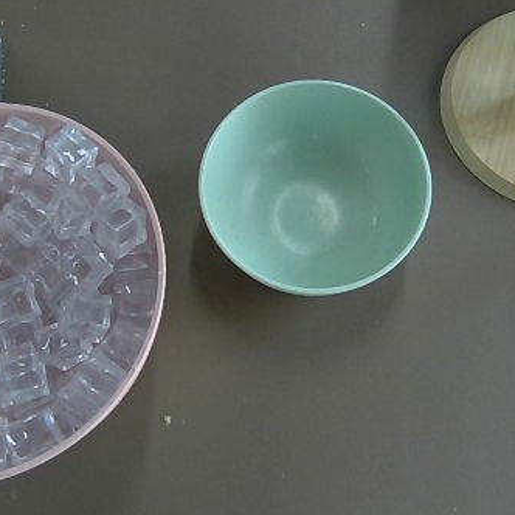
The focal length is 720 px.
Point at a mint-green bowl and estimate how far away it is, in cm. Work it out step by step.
Location: (314, 174)
Edge pixels: (200, 188), (430, 188)
Size in the image = 430 - 200 = 230 px
True size: about 13.3 cm
Distance = focal length * true size / size in the image = 720 * 13.3 / 230 = 41.6 cm
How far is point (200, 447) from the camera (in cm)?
42.5
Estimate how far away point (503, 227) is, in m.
0.465
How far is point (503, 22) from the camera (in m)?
0.499
